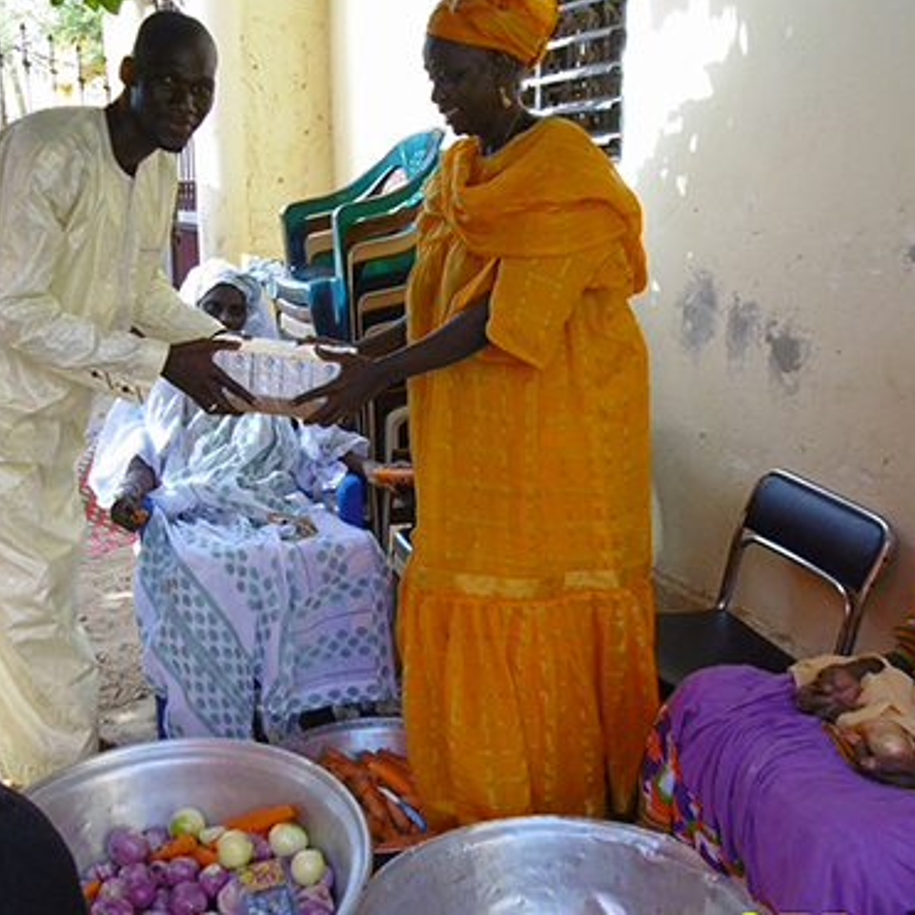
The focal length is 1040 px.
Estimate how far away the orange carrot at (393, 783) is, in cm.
287.2
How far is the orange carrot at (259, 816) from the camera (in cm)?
237.5
